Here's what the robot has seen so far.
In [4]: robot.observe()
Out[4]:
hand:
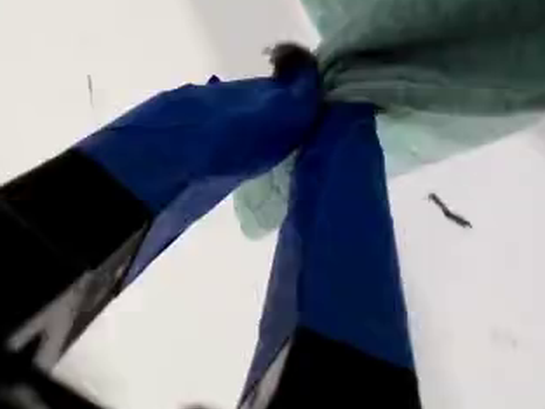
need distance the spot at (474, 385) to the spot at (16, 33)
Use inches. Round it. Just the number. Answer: 6
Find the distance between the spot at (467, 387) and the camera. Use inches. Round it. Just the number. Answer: 9
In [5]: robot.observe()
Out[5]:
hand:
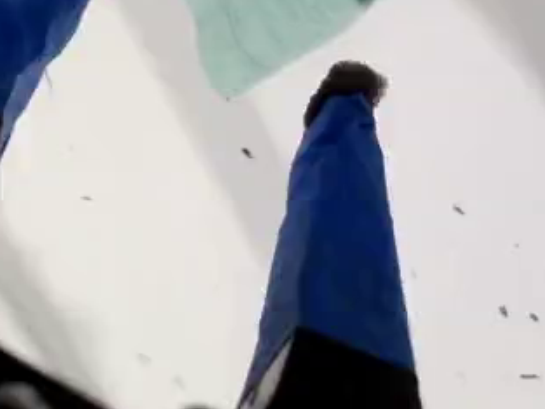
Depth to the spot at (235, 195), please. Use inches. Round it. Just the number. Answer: 11
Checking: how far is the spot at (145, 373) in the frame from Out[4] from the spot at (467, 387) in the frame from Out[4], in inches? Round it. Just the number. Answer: 5
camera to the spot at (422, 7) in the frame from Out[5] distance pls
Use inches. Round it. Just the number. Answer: 8
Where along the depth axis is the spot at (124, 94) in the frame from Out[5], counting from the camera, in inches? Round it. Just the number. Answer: 11
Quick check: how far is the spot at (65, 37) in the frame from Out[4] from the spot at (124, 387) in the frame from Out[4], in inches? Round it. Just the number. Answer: 6
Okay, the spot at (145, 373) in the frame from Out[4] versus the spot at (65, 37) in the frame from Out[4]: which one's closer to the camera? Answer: spot at (65, 37) in the frame from Out[4]
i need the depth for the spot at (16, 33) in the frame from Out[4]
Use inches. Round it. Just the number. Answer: 9
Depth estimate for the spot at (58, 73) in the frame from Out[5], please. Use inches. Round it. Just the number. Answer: 11
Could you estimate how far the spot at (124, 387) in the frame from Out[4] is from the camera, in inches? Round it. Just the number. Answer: 13
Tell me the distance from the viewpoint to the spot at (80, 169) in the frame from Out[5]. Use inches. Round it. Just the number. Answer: 12
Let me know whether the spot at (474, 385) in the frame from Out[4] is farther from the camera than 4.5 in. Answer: Yes
